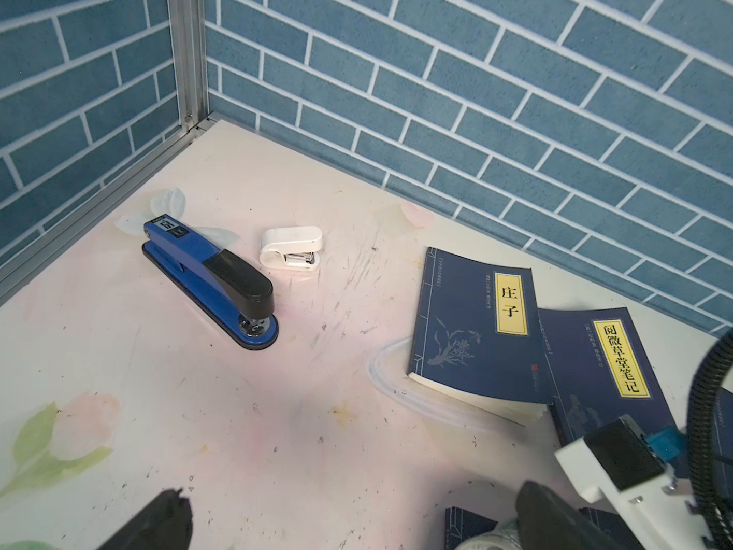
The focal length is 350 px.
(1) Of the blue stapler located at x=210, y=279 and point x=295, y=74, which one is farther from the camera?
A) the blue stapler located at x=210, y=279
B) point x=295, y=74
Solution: B) point x=295, y=74
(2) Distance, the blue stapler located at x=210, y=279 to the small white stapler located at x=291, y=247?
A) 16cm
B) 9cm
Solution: B) 9cm
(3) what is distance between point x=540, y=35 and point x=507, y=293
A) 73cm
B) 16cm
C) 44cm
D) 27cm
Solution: D) 27cm
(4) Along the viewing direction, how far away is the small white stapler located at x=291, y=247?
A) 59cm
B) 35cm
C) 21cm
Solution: B) 35cm
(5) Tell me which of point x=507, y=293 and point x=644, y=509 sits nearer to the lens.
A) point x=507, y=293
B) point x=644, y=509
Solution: B) point x=644, y=509
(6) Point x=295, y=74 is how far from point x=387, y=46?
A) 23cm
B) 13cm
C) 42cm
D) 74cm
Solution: B) 13cm
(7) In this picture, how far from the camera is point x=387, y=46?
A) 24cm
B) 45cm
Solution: B) 45cm
